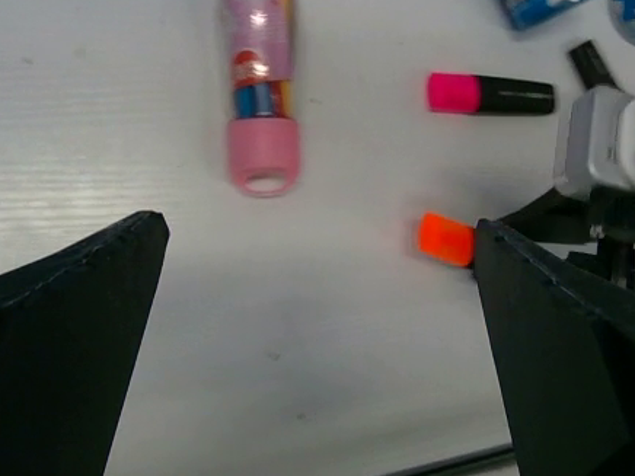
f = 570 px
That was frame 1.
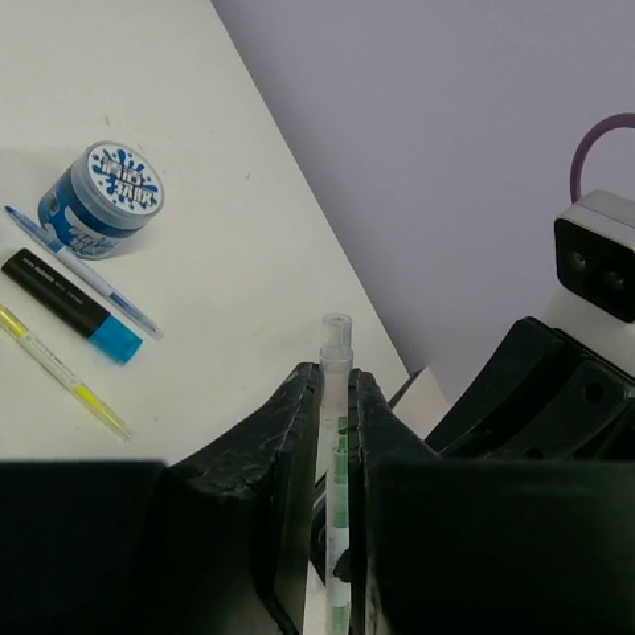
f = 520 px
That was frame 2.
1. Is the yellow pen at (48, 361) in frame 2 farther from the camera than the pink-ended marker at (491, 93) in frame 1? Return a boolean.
False
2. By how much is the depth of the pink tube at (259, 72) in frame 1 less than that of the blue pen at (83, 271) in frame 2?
2.6 in.
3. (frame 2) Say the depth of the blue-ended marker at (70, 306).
About 14.4 in.
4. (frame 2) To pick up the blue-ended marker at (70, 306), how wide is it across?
About 0.9 in.
